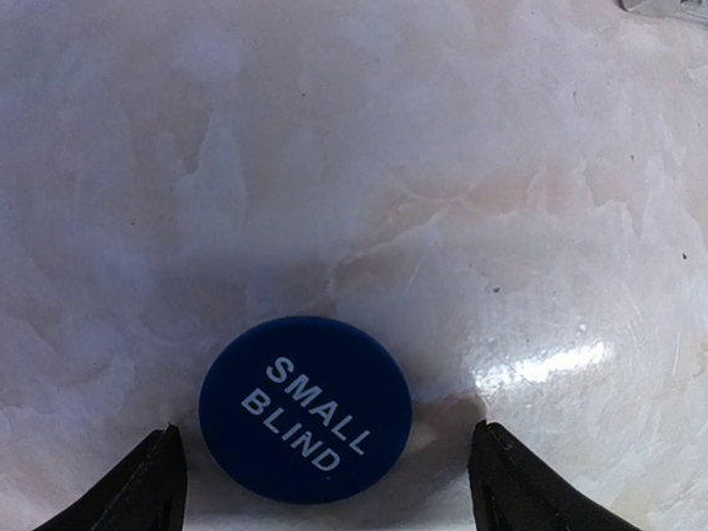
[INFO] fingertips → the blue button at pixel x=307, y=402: 15 millimetres
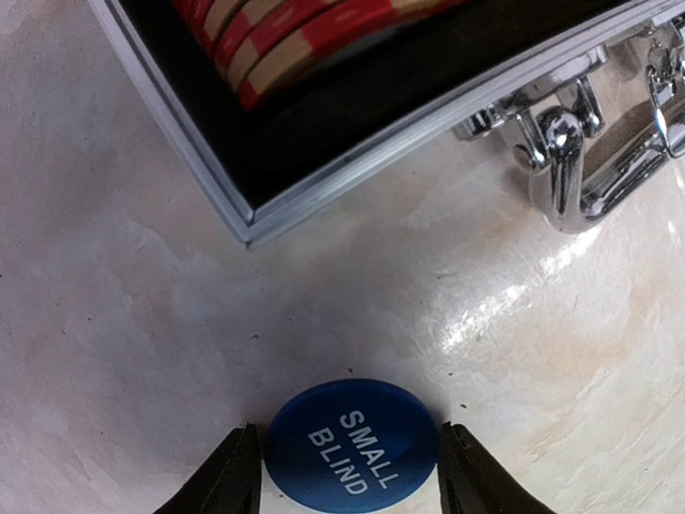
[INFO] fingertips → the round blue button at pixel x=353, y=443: 3 millimetres
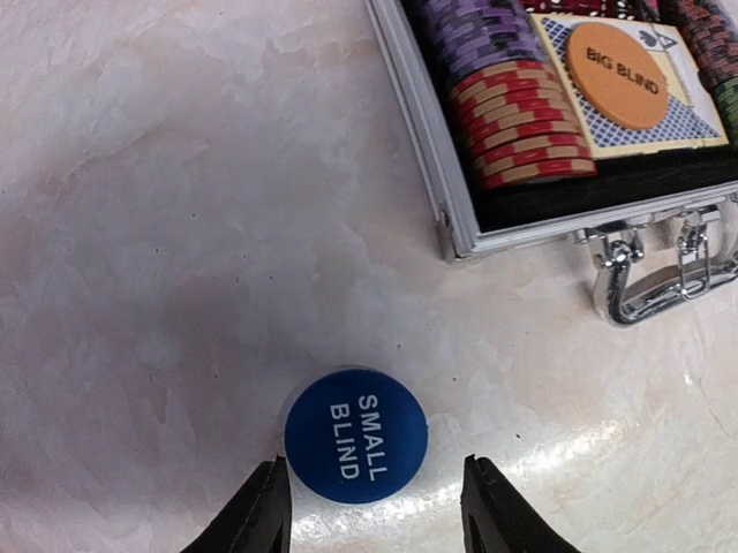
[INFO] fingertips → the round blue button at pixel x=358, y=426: 36 millimetres
